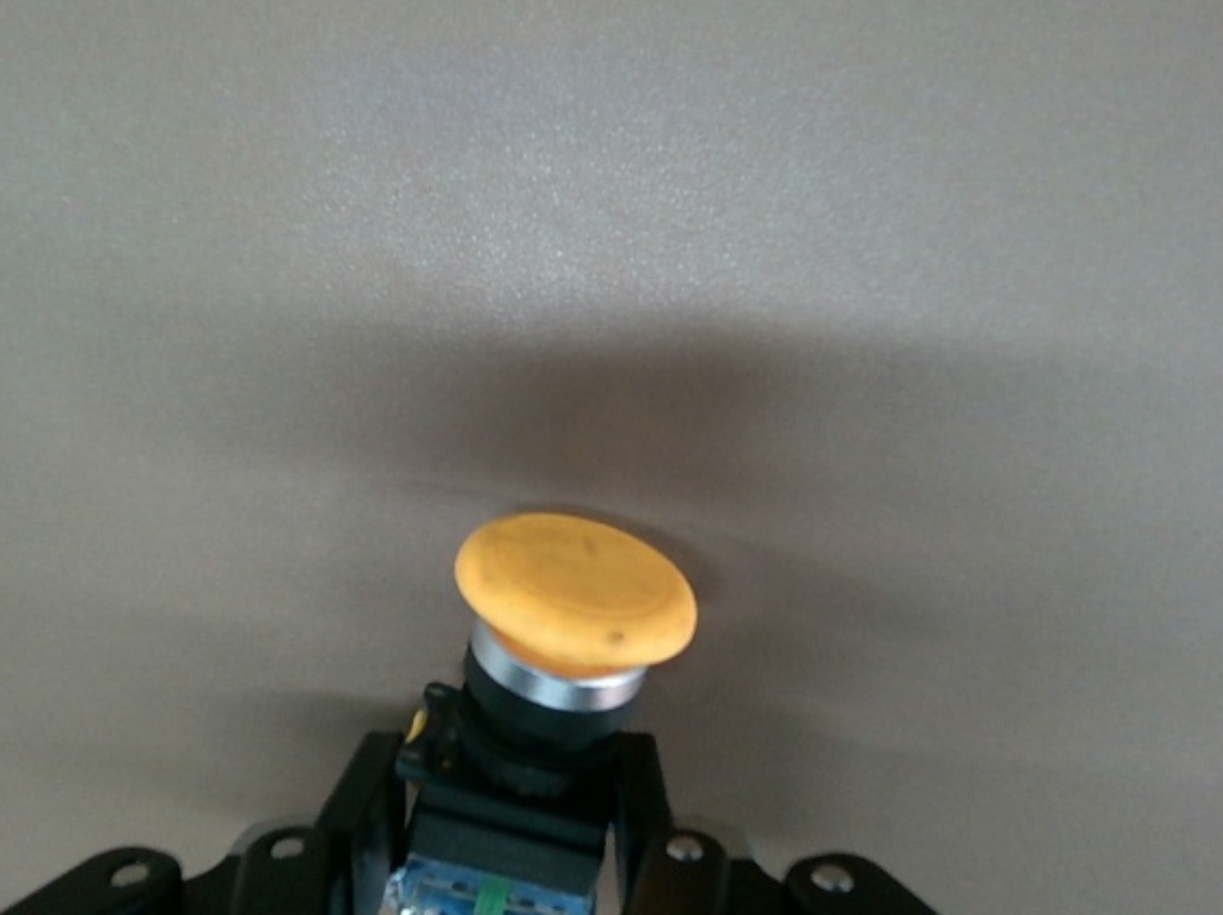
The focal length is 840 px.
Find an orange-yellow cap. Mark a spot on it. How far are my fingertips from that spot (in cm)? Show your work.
Where the fingertips would meet: pixel (513, 784), depth ≈ 16.4 cm
Orange-yellow cap: pixel (574, 593), depth ≈ 13.3 cm
Ahead = object depth − fingertip depth = 13.3 − 16.4 = -3.1 cm
Right of the fingertips ≈ 1.2 cm
Down from the fingertips ≈ -4.2 cm
Total distance = √(ahead² + right² + down²) = √((-3.1)² + 1.2² + (-4.2)²) = 5.4 cm
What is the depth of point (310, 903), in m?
0.10
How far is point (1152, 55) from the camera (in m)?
0.14
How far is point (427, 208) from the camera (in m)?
0.15
